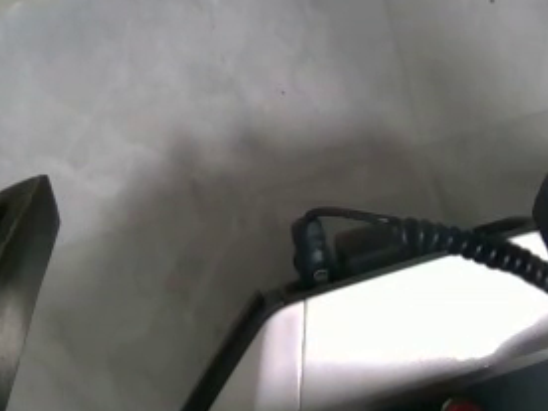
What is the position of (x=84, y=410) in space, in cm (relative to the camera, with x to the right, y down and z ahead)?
(-21.0, 22.6, 70.0)

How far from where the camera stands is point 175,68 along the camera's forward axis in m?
0.687

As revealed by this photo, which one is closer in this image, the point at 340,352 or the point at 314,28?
the point at 340,352

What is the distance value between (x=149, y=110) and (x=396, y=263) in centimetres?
34.1

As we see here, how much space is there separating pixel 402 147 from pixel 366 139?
0.133 ft

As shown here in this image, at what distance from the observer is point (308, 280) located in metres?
0.488

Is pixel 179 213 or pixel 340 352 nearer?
pixel 340 352

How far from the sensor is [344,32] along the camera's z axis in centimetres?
70.0

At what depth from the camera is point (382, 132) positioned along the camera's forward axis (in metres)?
0.710

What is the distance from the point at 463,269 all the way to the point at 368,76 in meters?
0.306

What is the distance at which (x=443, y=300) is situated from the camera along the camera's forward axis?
0.467 meters

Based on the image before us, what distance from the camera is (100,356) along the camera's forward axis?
2.292 ft

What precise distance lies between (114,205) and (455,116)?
1.257 ft

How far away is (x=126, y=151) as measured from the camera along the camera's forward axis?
2.258ft

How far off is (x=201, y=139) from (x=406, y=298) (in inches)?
12.56

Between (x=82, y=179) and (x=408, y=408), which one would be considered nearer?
(x=408, y=408)

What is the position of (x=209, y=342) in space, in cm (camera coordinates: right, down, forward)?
(-7.2, 15.1, 70.6)

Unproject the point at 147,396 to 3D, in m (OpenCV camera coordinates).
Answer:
(-0.140, 0.211, 0.704)

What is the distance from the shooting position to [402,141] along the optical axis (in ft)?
2.336

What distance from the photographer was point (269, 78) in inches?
27.41

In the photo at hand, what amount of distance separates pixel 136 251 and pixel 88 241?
52 millimetres
